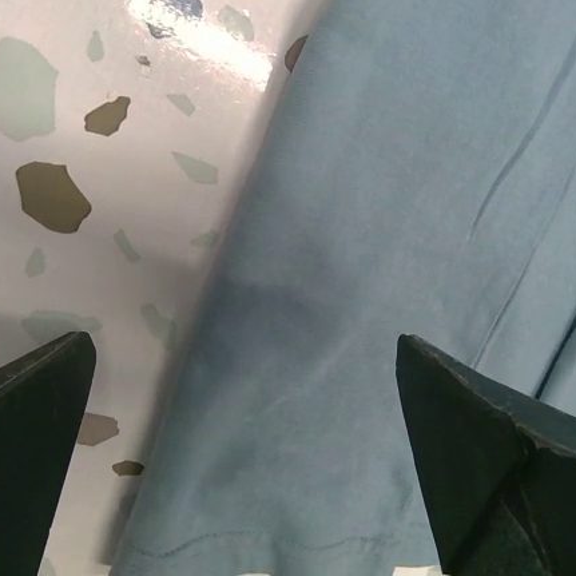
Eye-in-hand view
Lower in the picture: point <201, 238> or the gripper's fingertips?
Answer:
the gripper's fingertips
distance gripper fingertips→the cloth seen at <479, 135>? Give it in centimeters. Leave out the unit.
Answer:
11.1
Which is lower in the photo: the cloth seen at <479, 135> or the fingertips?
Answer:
the fingertips
